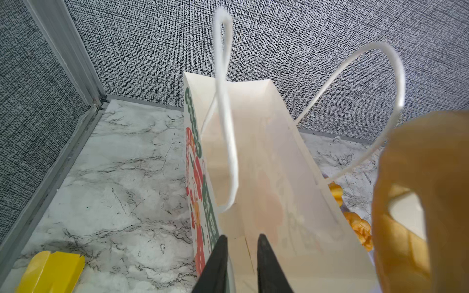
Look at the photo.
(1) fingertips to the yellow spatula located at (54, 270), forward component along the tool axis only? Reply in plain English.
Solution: About 85 mm, forward only.
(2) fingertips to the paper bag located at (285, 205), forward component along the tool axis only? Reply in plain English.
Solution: About 88 mm, forward only.
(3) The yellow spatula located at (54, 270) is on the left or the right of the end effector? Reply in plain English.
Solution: Left, I think.
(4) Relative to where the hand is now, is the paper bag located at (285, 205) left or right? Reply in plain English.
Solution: From what I can see, right.
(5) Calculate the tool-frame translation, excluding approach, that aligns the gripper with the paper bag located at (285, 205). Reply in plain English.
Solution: In the gripper's own frame, pointing the fingers straight at the paper bag located at (285, 205) calls for a shift of 56 mm to the right and 58 mm down.
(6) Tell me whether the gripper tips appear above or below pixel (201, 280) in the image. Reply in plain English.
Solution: The gripper tips appear above pixel (201, 280) in the image.
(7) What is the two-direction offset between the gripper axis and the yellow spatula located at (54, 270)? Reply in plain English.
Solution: Move the gripper 278 mm to the left and 170 mm down.
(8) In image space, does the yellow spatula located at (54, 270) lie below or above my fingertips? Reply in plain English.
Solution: The yellow spatula located at (54, 270) appears below the fingertips in the camera image.
